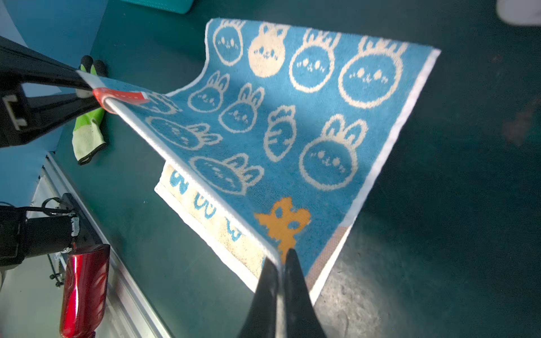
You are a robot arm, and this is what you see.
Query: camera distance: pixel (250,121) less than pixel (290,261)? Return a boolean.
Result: False
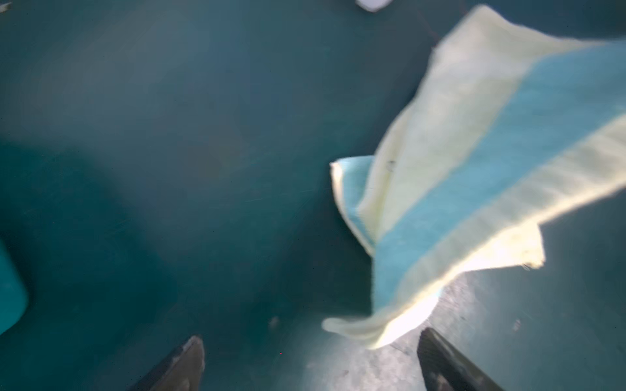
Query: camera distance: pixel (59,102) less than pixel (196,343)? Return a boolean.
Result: False
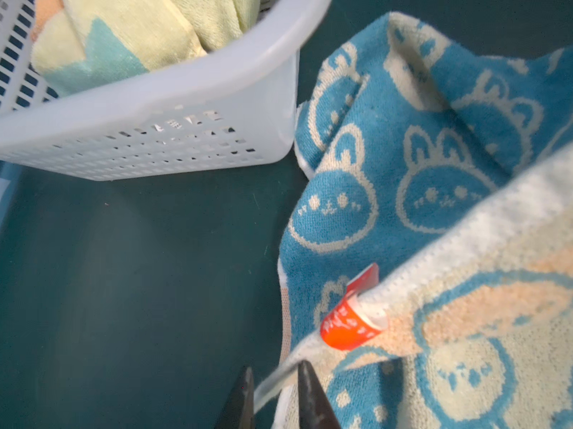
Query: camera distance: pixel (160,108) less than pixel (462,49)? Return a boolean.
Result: True
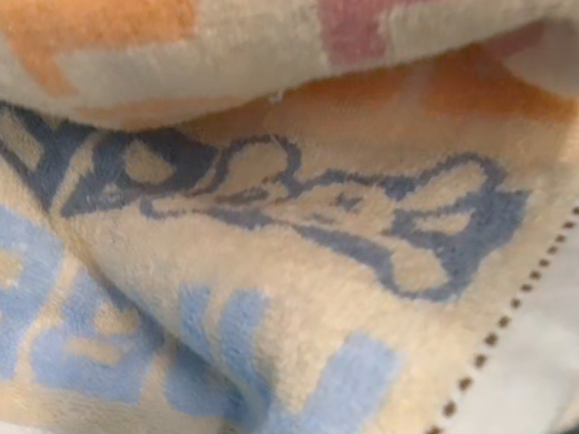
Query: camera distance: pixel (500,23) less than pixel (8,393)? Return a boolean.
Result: True
